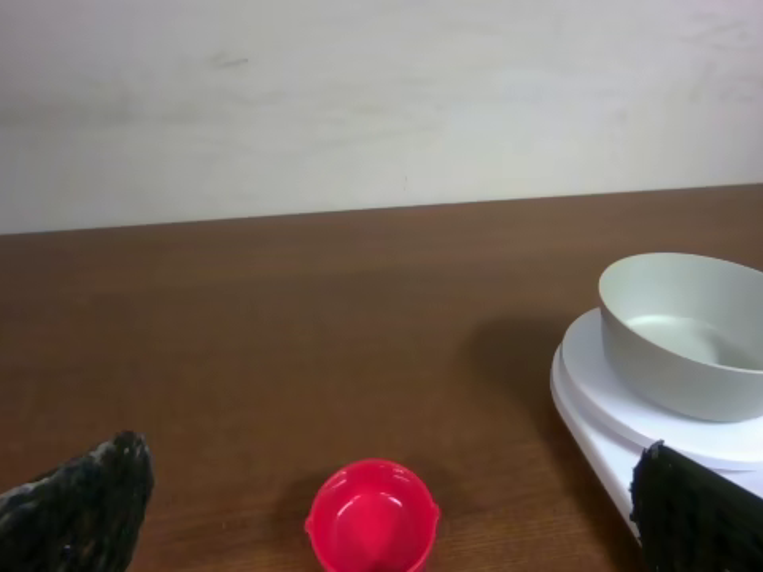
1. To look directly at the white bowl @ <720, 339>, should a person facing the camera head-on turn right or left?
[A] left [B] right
[A]
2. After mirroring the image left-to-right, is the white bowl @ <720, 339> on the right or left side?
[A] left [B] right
[A]
